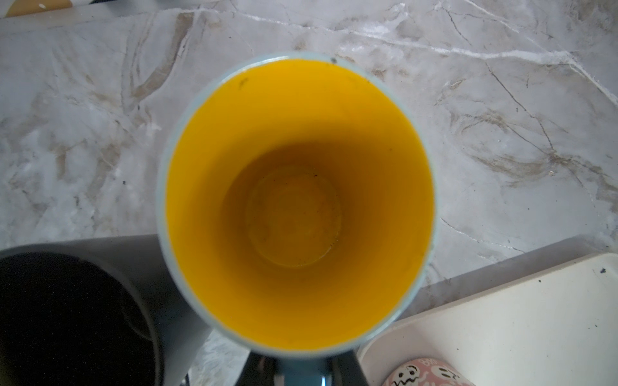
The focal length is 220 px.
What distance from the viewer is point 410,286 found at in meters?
0.07

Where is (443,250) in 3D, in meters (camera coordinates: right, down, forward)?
(0.121, 0.039, 0.190)

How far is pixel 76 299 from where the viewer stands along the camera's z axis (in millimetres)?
121

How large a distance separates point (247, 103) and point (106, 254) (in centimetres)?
7.3

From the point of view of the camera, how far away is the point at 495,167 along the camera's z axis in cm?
20.1

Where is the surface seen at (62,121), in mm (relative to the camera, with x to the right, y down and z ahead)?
(-188, -59, 169)

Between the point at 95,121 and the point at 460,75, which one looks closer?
the point at 95,121

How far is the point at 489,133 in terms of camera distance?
203 millimetres

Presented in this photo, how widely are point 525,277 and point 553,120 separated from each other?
0.476 feet

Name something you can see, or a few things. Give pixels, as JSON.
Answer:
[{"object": "mug", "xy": [297, 201]}]

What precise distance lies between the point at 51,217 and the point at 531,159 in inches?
16.15

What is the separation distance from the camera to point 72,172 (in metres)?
0.17

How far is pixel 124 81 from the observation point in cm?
17.5

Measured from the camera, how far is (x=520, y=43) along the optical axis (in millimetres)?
213

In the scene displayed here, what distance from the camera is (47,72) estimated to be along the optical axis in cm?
17.1

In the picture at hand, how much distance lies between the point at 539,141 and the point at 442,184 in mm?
109

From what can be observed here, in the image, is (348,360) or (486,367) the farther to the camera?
(486,367)

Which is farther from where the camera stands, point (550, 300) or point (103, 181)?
point (550, 300)
